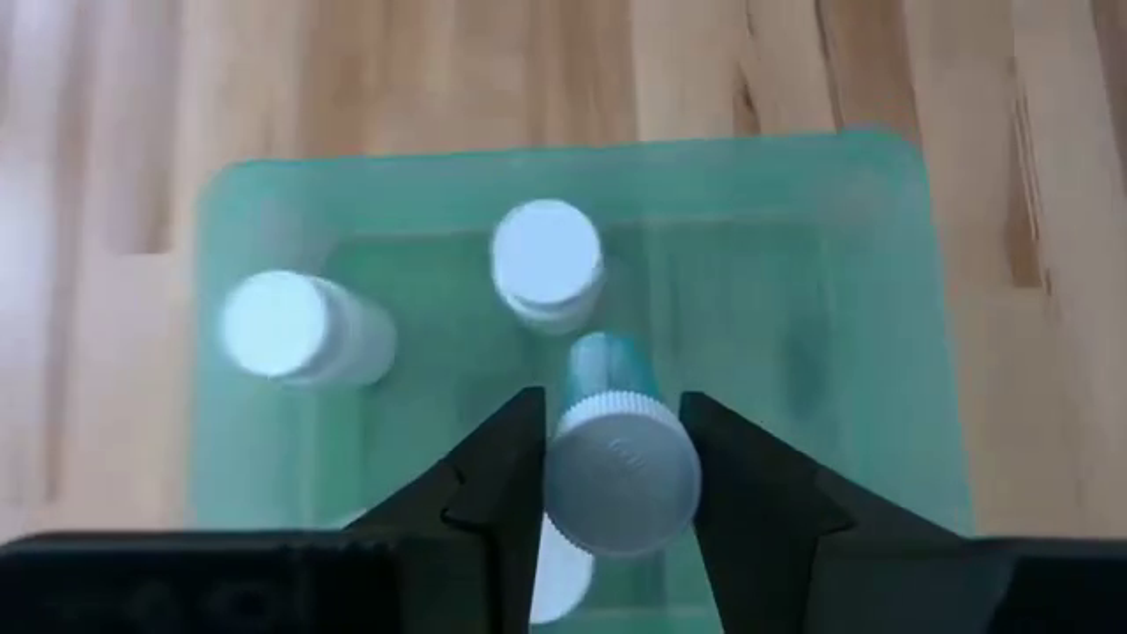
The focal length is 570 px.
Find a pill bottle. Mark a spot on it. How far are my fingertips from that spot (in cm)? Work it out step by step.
Where the fingertips would meet: pixel (620, 421), depth ≈ 11.0 cm
Pill bottle: pixel (615, 457), depth ≈ 8.7 cm
Ahead = object depth - fingertip depth = 8.7 - 11.0 = -2.3 cm
Right of the fingertips ≈ -0.3 cm
Down from the fingertips ≈ 0.2 cm
Straight-line distance = √(ahead² + right² + down²) = √((-2.3)² + (-0.3)² + 0.2²) = 2.3 cm
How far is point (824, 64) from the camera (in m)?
0.27
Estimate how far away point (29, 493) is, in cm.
25.2
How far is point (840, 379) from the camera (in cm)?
24.9
